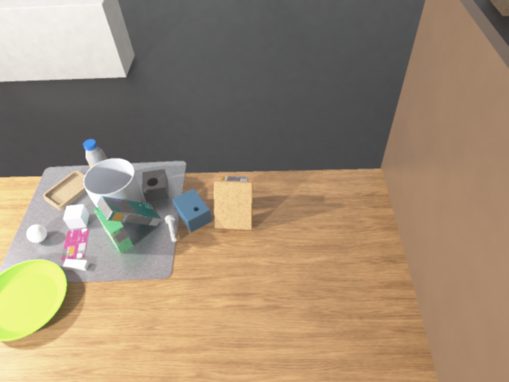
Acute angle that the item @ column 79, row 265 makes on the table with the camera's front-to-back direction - 82 deg
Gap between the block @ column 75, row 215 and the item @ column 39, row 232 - 4.9 centimeters
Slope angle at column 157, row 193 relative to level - 90 deg
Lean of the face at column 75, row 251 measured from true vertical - 90 deg
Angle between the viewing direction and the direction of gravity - 41 deg
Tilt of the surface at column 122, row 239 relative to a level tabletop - 90 deg
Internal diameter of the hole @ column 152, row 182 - 2.9 centimeters
